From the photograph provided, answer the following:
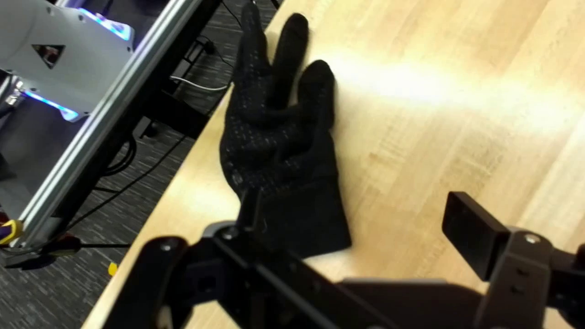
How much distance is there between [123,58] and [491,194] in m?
0.529

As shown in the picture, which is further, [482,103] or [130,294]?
[482,103]

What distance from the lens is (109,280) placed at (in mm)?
1644

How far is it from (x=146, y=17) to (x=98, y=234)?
1.488 m

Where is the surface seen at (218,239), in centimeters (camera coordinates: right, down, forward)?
(-2.4, 2.5, 11.0)

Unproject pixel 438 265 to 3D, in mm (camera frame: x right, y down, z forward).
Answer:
(98, 68, 225)

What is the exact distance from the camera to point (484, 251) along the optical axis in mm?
129

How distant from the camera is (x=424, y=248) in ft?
0.756

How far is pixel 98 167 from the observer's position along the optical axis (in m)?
0.530

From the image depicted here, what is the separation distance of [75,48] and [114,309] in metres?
0.495

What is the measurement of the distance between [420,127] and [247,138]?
13.2cm

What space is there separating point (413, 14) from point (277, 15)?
130mm

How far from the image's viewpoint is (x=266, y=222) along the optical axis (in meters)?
0.256

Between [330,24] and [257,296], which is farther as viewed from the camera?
[330,24]

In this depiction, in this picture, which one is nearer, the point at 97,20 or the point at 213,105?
the point at 97,20

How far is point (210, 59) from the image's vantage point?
1.653 meters

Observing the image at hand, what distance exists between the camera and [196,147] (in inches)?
12.88

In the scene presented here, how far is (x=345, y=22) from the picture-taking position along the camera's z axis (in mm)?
300

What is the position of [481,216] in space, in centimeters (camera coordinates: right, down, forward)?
(7.4, 2.0, 13.1)

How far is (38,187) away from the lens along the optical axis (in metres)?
0.541

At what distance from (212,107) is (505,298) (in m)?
1.580

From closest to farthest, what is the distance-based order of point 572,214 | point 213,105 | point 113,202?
point 572,214
point 213,105
point 113,202

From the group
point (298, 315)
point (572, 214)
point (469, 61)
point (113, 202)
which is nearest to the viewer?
point (298, 315)
